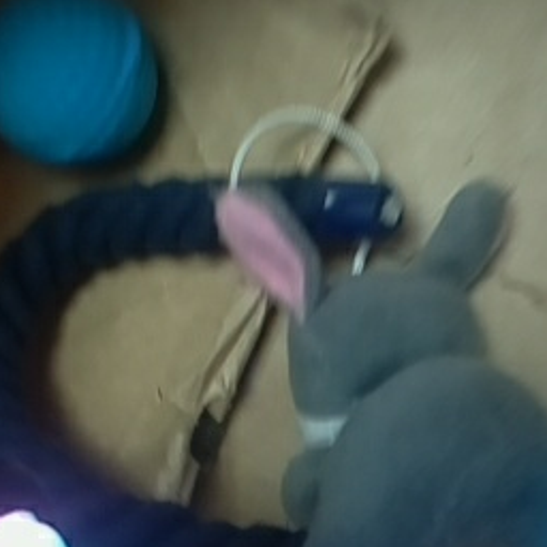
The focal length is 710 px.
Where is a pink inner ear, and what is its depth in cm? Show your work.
Pixel: (270, 257)
Endpoints: (221, 195), (305, 300)
Size in pixels = √((305 − 221)² + (300 − 195)²) = 134 px
Real size ≈ 2.4 cm
Distance from the camera = focal length × real size / size in pixels = 710 × 2.4 / 134 = 12.7 cm
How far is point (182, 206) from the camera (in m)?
0.15
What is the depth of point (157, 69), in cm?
16.0
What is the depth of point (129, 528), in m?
0.13
